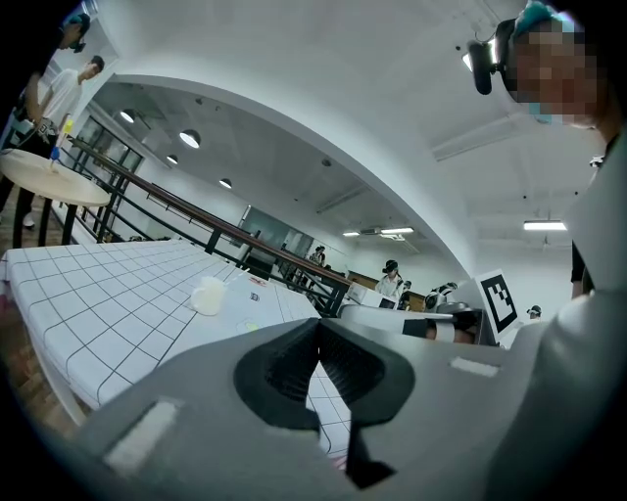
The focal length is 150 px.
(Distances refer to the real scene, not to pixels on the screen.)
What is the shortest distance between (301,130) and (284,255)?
4.067 ft

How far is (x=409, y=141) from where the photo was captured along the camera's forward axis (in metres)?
1.660

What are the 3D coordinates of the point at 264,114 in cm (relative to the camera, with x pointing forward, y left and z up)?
(115.5, 51.8, 135.3)

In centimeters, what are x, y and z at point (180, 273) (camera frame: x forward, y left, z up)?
(45.5, 52.2, -10.0)

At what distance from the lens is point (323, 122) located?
1.246 metres

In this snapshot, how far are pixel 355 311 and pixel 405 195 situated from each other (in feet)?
6.367

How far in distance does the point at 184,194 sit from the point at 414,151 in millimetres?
7467

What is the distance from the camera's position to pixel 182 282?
0.413 metres

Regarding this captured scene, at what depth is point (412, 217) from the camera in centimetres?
178.4

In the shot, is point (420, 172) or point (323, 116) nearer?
point (323, 116)

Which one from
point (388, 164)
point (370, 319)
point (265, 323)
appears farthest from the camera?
point (388, 164)

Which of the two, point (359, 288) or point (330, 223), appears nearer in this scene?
point (359, 288)

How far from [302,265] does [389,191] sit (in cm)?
130.2

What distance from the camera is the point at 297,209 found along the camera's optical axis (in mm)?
5783

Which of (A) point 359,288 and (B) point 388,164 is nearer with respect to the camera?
(B) point 388,164

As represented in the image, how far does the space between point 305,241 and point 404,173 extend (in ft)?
15.161

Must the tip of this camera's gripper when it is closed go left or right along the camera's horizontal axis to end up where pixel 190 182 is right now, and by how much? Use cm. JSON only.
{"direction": "left", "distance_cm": 511.5}

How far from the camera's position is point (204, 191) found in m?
4.943

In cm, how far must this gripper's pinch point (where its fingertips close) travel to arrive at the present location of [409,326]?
8.7

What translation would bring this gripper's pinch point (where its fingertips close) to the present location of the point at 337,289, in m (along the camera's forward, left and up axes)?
(1.479, -0.239, -0.403)

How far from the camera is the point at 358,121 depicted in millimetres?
1400

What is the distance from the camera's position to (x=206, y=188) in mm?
4955

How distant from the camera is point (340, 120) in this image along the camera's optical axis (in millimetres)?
1318

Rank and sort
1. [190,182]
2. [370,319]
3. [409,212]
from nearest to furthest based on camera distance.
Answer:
[370,319] < [409,212] < [190,182]

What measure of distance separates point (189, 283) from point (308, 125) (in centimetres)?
155.4

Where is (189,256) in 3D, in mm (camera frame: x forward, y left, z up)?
(646, 665, -47)

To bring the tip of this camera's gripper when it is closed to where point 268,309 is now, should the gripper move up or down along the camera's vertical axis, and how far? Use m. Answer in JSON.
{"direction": "down", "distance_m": 0.216}
